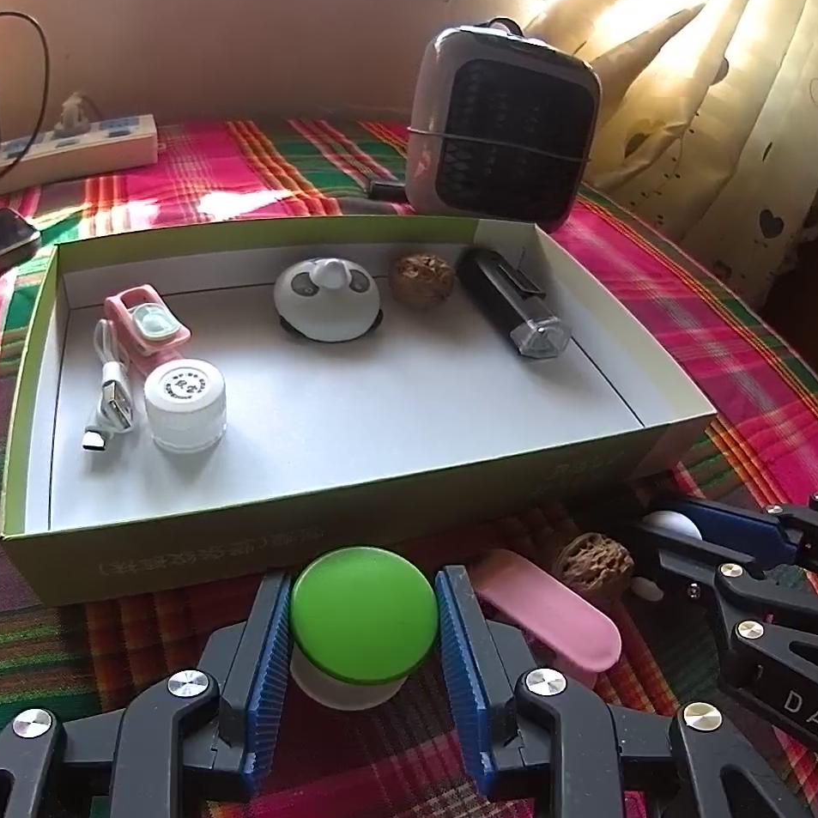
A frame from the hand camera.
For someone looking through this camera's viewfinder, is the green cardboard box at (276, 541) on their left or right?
left
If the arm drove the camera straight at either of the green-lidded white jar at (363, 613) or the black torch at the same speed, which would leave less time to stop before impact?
the green-lidded white jar
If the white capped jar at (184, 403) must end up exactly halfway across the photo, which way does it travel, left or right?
right
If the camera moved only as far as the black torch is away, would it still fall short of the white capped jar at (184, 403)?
no
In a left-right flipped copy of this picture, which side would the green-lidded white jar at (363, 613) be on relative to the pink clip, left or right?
left
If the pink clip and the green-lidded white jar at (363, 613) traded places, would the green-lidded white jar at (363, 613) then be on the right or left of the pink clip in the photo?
left
